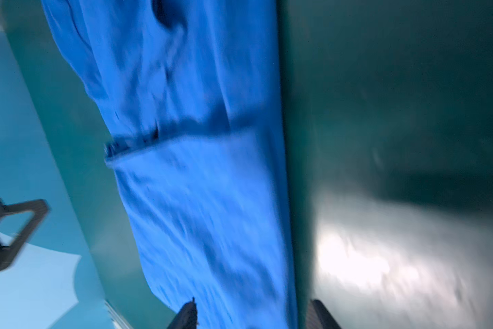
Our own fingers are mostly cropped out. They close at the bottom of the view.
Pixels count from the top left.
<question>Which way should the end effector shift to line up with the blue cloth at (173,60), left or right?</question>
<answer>left</answer>
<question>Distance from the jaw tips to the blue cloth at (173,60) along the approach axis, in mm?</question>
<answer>about 115 millimeters</answer>
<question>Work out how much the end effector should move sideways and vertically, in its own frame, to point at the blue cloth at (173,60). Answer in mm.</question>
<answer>left 48 millimeters, up 90 millimeters</answer>
